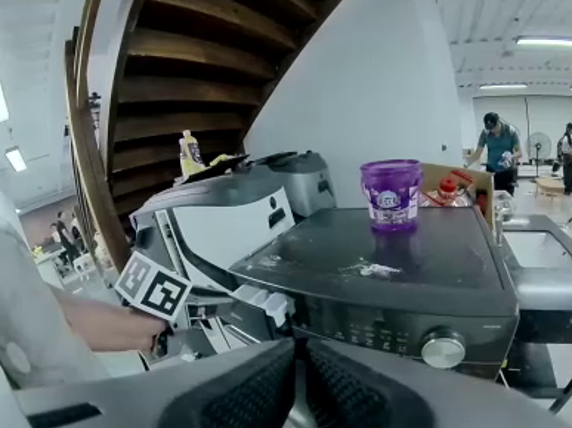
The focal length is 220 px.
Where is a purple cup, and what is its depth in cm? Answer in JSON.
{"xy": [389, 183], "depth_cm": 54.5}
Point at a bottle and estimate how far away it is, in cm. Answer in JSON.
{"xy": [191, 161], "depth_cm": 95.6}
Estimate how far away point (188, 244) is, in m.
0.818
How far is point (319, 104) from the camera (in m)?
1.609
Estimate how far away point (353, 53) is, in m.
1.341
